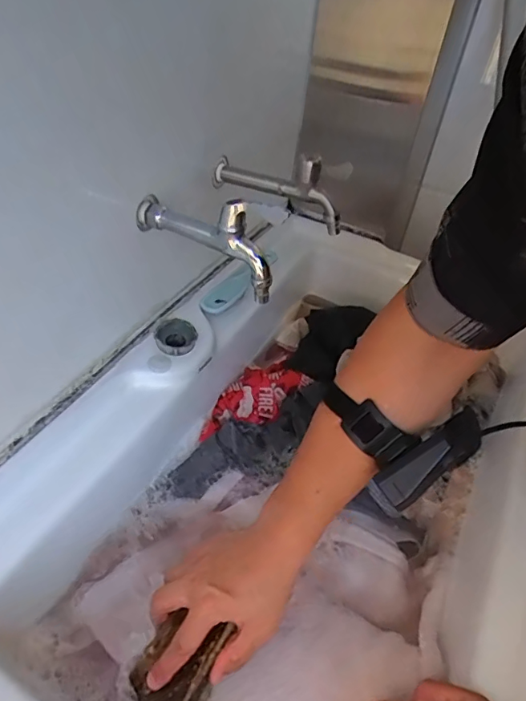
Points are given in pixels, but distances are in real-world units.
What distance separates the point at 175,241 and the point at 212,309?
0.103 metres

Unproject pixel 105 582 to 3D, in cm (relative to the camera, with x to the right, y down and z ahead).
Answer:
(-17.0, 25.0, 50.8)

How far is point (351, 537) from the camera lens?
56.0 cm

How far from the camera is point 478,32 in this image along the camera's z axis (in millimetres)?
829

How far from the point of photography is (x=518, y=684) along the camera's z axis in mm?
388

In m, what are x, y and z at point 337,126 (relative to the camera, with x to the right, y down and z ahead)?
(0.137, -0.417, 0.916)

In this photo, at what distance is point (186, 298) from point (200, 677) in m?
0.447

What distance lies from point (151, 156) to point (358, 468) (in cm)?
39.5

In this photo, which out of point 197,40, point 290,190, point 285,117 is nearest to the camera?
point 197,40

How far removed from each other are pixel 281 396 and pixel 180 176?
0.318 metres

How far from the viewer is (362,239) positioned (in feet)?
2.820

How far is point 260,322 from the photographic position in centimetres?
80.9

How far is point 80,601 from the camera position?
495mm

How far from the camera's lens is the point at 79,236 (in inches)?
20.66

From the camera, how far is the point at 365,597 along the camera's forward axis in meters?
0.526

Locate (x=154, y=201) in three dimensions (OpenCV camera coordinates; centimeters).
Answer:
(-12.1, -16.4, 53.3)

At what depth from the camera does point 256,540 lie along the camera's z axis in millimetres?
442

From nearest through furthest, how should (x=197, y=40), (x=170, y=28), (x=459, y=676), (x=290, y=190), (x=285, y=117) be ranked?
(x=459, y=676) → (x=170, y=28) → (x=197, y=40) → (x=290, y=190) → (x=285, y=117)

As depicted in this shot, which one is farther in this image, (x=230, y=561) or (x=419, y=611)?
(x=419, y=611)

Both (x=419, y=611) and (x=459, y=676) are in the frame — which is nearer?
(x=459, y=676)

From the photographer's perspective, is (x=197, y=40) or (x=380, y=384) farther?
(x=197, y=40)

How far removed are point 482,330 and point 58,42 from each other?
356 millimetres

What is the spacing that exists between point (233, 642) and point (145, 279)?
0.440 meters
